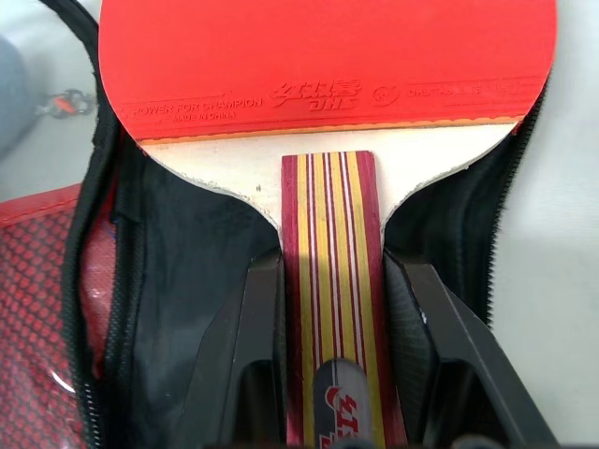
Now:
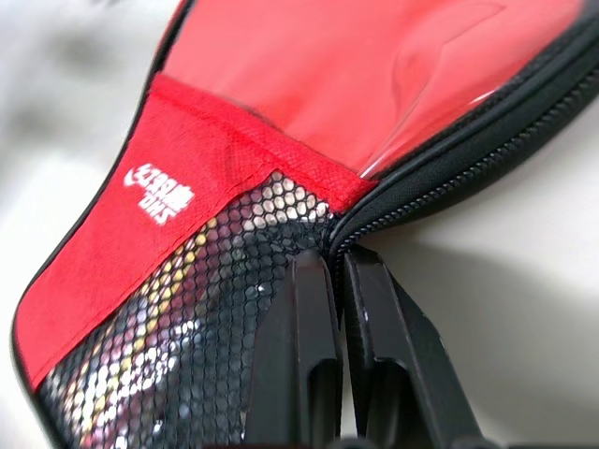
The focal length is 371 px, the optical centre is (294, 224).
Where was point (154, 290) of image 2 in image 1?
out of view
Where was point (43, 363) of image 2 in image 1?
out of view
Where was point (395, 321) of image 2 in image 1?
on the gripper
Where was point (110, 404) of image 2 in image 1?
out of view
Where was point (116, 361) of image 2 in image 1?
out of view
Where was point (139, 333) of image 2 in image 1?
out of view
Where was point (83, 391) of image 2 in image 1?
out of view
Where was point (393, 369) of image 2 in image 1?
on the gripper
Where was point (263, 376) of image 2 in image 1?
on the gripper
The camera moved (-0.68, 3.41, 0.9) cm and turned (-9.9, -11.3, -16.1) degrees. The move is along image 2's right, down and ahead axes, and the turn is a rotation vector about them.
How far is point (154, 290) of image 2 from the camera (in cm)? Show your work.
Match in image 1: out of view, so can't triangulate
Depth by eye ≈ 11.7 cm
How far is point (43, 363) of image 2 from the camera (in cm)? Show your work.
Match in image 1: out of view, so can't triangulate
Depth by eye ≈ 13.2 cm
